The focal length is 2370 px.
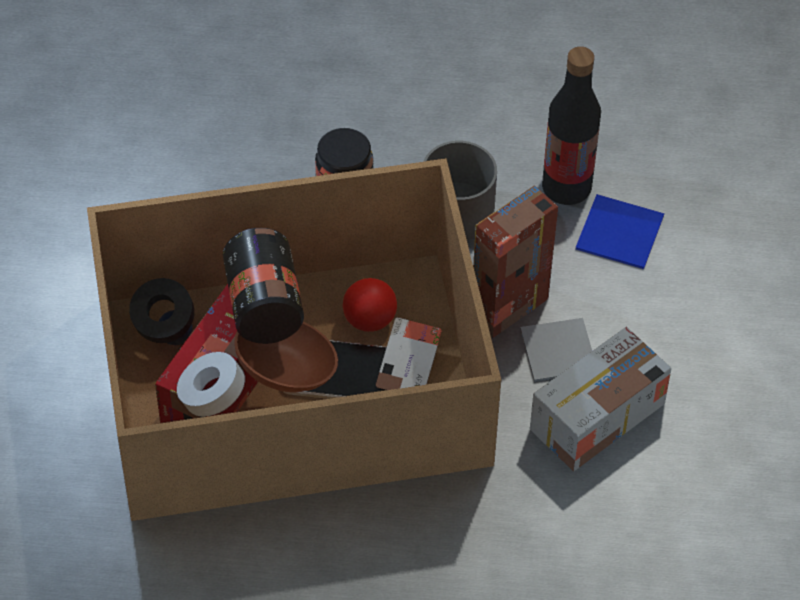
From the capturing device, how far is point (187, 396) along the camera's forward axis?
250.6cm

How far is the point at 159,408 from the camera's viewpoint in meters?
2.585

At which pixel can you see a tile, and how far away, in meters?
[620, 231], 2.788 meters

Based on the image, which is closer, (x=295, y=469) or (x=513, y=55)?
(x=295, y=469)

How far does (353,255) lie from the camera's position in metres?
2.738

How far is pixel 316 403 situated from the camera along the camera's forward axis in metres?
2.446

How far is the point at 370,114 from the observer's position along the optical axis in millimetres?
2894

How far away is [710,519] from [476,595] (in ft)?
0.891

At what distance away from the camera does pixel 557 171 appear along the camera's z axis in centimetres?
277.1

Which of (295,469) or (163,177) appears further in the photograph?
(163,177)

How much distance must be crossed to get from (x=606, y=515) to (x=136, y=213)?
0.609 m

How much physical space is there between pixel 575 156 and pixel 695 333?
9.70 inches

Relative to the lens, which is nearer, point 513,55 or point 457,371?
point 457,371

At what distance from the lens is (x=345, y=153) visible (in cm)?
270.6

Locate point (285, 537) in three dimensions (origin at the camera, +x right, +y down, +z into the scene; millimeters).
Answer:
(-123, 255, 2549)

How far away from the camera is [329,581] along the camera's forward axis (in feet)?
8.262

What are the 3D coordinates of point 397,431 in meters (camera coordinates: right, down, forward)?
(-0.003, 0.139, 2.510)

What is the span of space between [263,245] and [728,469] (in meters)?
0.565
